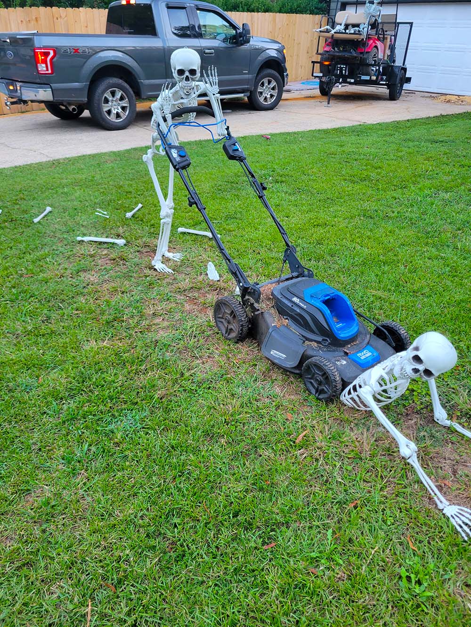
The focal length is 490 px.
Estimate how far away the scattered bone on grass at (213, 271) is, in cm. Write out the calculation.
Endpoints: (208, 262), (218, 281)
True size ≈ 17.2 cm
Size in pixels = √((218 − 208)² + (281 − 262)²) = 21 px
Distance = focal length × true size / size in pixels = 490 × 17.2 / 21 = 401.3 cm
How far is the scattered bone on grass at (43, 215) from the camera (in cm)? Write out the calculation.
Endpoints: (33, 223), (51, 207)
True size ≈ 27.2 cm
Size in pixels = √((51 − 33)² + (223 − 207)²) = 24 px
Distance = focal length × true size / size in pixels = 490 × 27.2 / 24 = 555.3 cm
